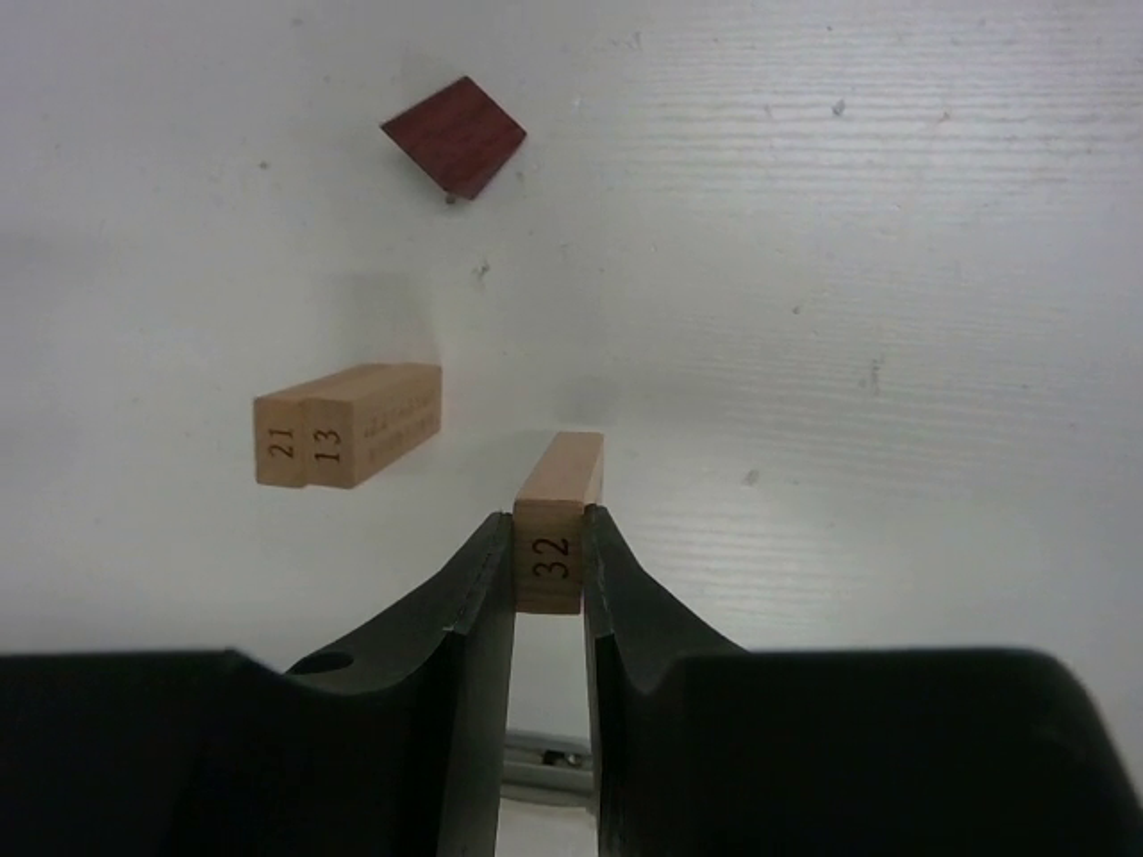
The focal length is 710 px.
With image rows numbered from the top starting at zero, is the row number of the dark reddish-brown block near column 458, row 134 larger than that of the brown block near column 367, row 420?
No.
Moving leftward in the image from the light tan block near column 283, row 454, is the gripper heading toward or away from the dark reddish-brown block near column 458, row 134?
Away from.
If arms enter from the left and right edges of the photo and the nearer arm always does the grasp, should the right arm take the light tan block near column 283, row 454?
No.
